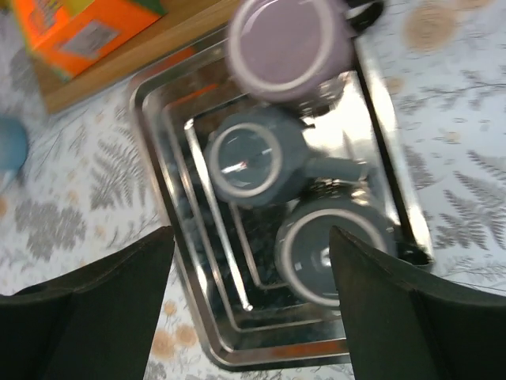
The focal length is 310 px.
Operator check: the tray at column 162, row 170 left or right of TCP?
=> left
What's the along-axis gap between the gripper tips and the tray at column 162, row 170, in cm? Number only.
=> 16.3
